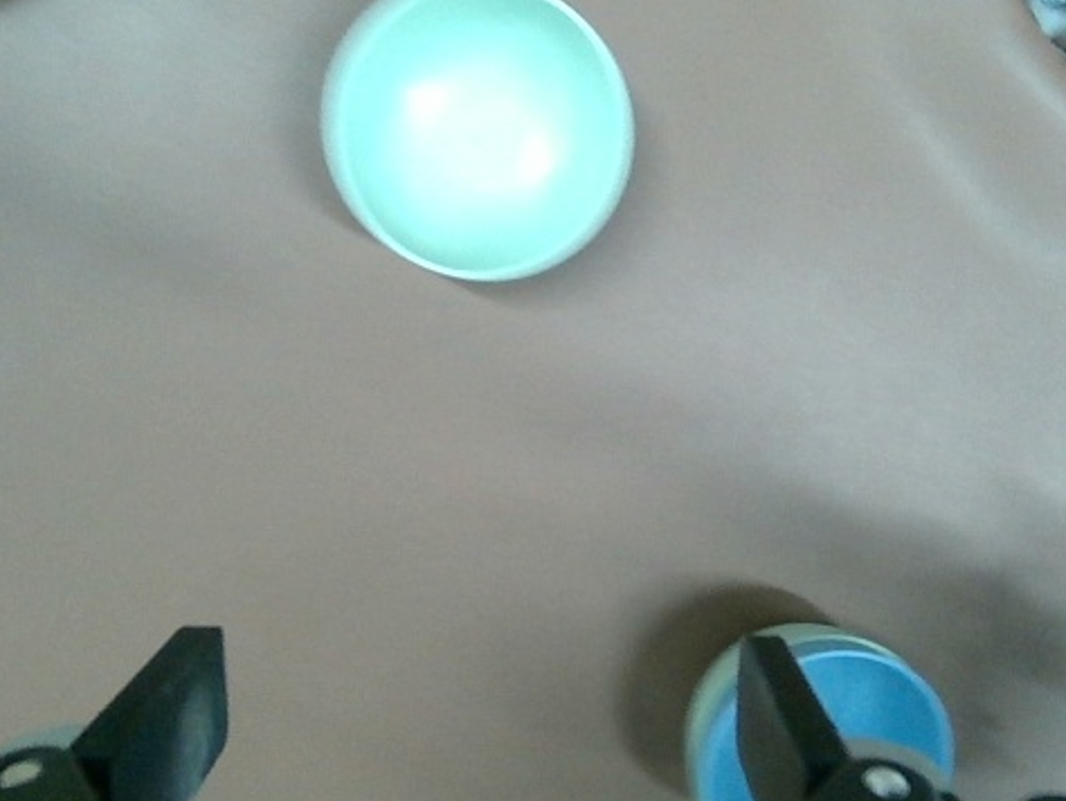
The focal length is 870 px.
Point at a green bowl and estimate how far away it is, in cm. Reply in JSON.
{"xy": [477, 127], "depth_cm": 43.5}
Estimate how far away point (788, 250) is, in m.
0.475
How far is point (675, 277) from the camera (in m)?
0.470
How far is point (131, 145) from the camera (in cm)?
42.7
